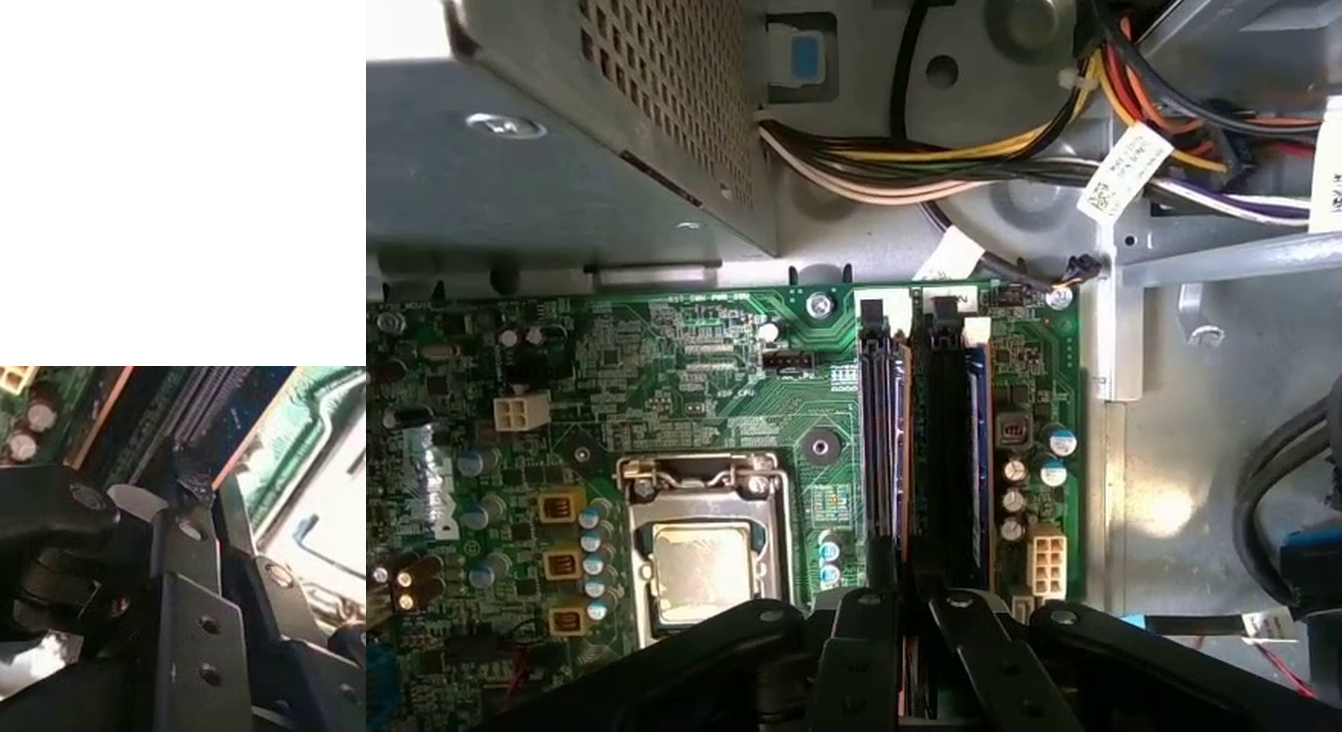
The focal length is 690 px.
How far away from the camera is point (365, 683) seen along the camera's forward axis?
3.96 inches

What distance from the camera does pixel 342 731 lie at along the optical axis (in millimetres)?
86

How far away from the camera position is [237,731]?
0.255 ft

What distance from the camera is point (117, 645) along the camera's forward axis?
102 millimetres

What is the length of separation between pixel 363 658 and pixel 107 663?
0.162 feet

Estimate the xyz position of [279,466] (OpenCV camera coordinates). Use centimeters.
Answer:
(2.6, -2.2, 18.5)

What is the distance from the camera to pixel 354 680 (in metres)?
0.10

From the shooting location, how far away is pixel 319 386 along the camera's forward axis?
0.17 metres

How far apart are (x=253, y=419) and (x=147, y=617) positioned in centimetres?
7.2

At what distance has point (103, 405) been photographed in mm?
142

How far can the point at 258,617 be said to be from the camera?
0.385ft

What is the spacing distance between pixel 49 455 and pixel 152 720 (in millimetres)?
106

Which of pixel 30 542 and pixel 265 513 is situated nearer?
pixel 30 542

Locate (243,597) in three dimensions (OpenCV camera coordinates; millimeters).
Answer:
(11, 9, 126)

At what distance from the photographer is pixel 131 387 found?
0.16 meters

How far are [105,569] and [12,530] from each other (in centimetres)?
2.1

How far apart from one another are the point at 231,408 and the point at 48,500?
0.07 metres

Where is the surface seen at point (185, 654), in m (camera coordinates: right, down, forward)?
(0.000, 0.013, 0.086)

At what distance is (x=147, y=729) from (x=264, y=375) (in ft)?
0.34
